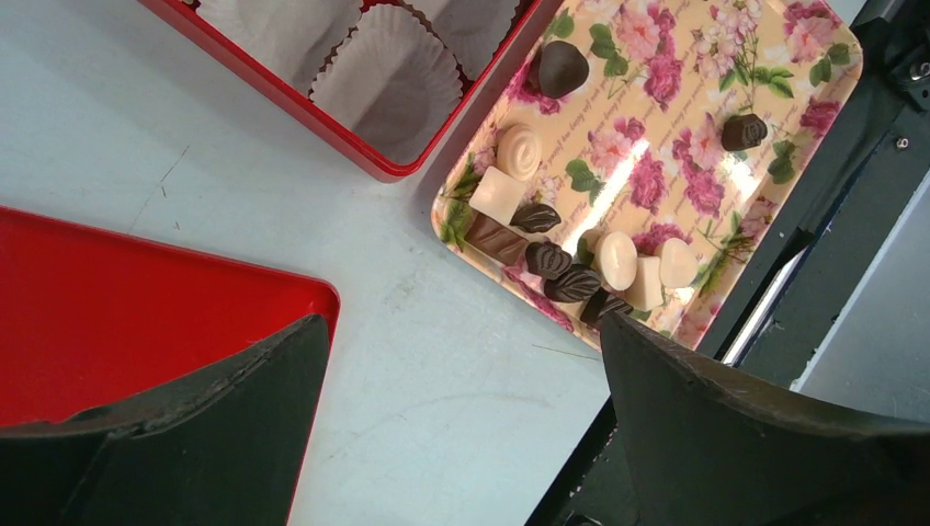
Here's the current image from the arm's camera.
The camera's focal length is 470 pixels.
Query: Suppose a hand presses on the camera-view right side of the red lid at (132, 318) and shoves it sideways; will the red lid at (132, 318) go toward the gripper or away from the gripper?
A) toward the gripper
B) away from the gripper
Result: B)
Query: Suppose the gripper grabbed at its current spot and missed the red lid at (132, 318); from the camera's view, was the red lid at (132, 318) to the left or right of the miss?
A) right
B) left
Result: B)
